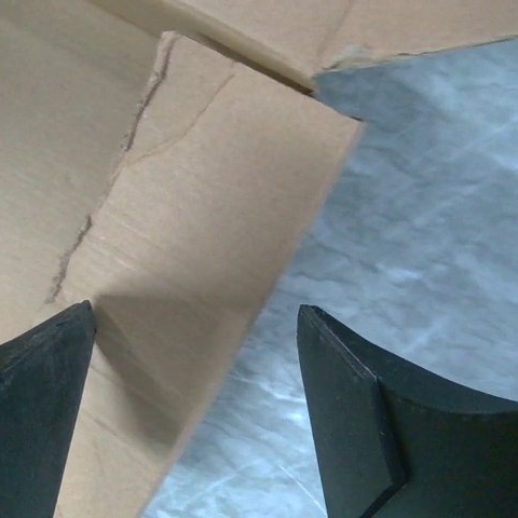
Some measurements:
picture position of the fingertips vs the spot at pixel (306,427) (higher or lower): higher
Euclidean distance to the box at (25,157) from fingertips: 10.7 centimeters
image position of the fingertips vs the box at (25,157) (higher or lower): lower
